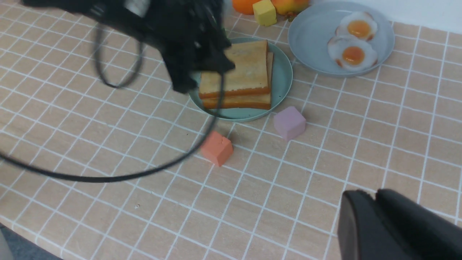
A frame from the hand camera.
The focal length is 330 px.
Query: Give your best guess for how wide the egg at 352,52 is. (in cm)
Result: 9.1 centimeters.
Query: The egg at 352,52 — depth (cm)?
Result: 58.0 centimeters.
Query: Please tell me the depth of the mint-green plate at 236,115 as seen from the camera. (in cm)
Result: 55.3 centimeters.
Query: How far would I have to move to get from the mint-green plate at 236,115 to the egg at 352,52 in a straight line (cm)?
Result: 23.3 centimeters.
